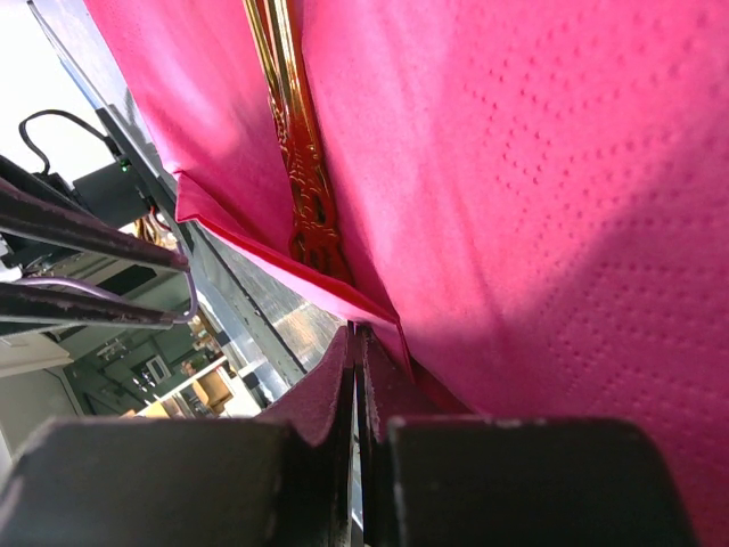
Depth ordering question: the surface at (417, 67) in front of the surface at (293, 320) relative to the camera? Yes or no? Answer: Yes
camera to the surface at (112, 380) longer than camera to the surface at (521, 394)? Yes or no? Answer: Yes
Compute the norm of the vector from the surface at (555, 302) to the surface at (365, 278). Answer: 61 mm
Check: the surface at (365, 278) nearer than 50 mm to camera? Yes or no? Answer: No
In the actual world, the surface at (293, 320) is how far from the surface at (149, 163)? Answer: 280 mm
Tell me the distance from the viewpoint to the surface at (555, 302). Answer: 67 mm
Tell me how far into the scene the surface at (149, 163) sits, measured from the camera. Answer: 433 mm
